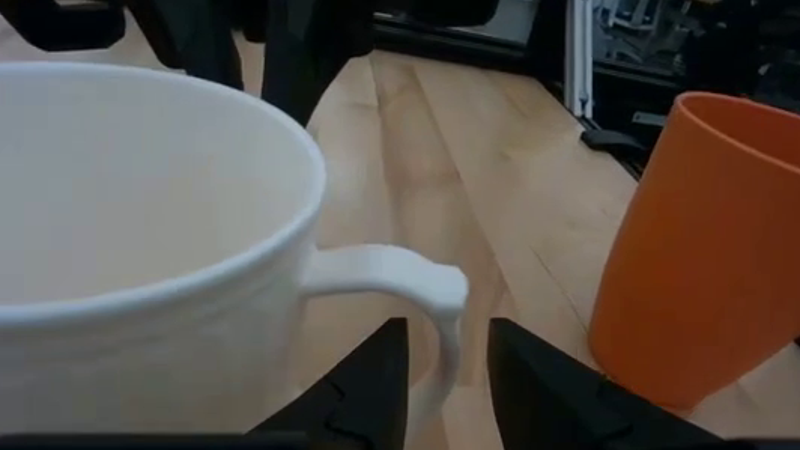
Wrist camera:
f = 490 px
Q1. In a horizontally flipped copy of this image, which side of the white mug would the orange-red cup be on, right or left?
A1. left

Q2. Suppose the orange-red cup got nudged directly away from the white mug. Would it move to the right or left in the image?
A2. right

